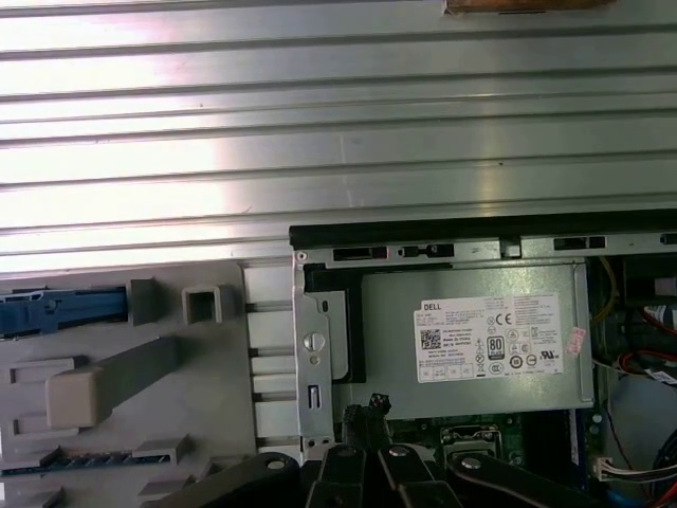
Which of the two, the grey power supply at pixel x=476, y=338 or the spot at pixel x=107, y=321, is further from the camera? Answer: the spot at pixel x=107, y=321
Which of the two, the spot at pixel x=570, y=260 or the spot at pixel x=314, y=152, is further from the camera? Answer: the spot at pixel x=314, y=152
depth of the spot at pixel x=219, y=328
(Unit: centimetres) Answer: 36.5 cm
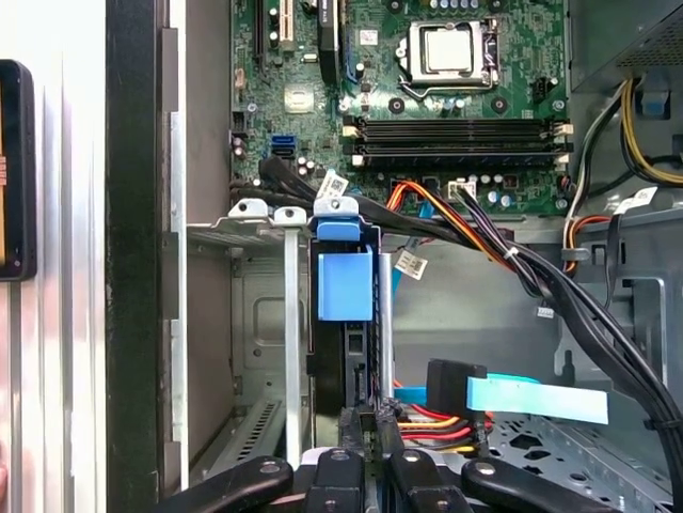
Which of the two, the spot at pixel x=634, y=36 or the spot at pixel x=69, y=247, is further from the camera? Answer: the spot at pixel x=69, y=247
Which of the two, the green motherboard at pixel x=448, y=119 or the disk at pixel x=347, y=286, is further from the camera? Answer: the green motherboard
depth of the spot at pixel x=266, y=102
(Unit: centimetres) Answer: 30.5 cm
